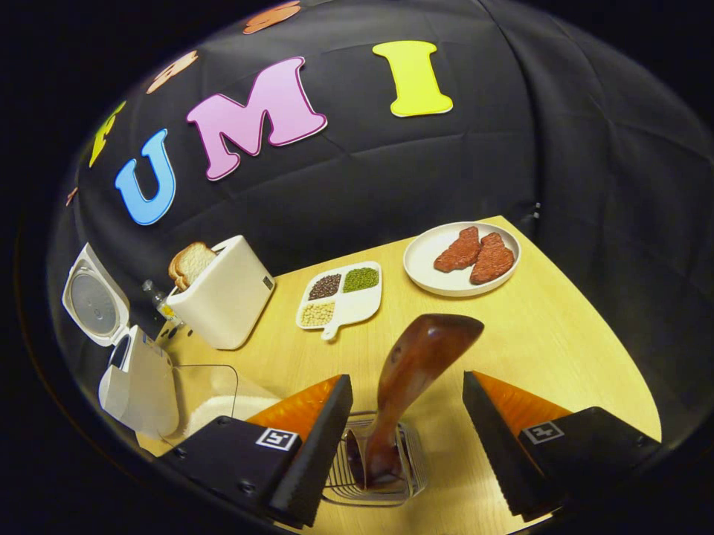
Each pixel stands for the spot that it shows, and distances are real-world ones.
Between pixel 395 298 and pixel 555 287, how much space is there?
25.1 centimetres

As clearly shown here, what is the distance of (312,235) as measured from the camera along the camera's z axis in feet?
2.069

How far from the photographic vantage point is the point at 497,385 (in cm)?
10.0

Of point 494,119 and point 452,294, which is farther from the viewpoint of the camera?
point 494,119

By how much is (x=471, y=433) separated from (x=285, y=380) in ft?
0.859

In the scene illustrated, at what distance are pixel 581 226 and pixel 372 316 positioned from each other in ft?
2.103

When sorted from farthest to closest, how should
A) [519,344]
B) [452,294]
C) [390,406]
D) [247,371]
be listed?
[247,371]
[452,294]
[519,344]
[390,406]

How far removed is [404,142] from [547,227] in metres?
0.539

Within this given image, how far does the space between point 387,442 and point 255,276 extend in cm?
46.0

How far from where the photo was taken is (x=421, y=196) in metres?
0.576

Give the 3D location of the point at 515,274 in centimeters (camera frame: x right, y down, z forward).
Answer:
(23.9, 1.1, 30.7)

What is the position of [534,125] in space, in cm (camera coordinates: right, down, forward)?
(47.7, -48.1, 42.4)

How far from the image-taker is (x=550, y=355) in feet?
0.605

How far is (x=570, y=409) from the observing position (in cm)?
12.1

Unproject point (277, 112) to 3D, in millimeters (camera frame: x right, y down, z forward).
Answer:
(-215, -414, 432)

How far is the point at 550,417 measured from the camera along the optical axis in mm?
55

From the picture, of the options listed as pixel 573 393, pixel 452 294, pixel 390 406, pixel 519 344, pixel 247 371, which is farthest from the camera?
pixel 247 371

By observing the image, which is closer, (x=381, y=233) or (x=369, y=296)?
(x=369, y=296)

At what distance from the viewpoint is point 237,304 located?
1.386ft

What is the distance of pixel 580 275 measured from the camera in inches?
19.42

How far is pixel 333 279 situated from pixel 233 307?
0.690 feet

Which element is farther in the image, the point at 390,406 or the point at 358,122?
the point at 358,122

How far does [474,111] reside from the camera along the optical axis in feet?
1.401
